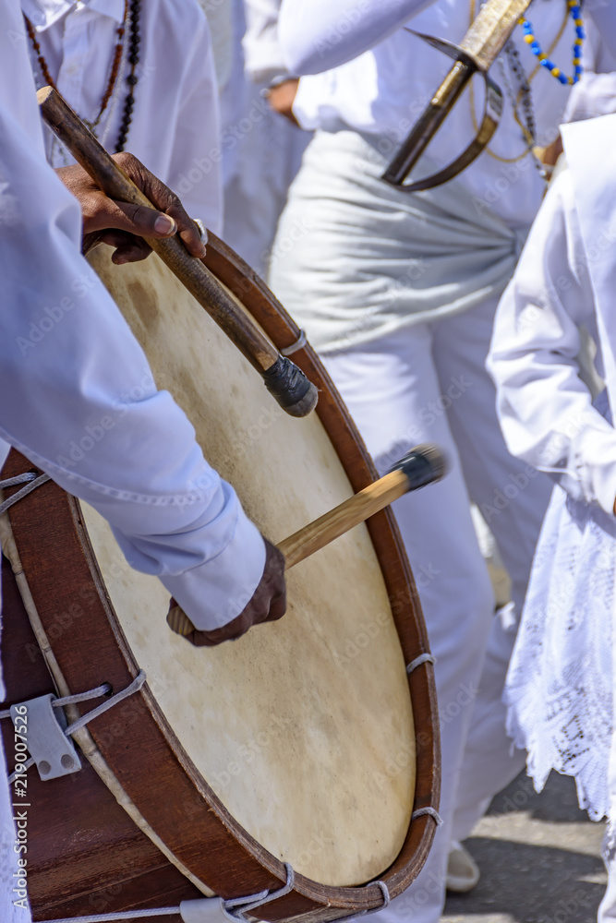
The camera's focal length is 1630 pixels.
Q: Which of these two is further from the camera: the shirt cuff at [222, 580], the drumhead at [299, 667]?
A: the drumhead
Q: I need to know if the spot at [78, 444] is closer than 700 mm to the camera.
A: no
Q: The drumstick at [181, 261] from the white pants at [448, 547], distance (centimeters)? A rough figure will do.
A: 80 cm
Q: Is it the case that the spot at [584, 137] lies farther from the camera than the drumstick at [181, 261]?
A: yes
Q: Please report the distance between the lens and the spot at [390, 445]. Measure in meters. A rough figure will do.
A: 2.09 m
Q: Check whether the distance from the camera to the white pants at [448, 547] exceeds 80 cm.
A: yes
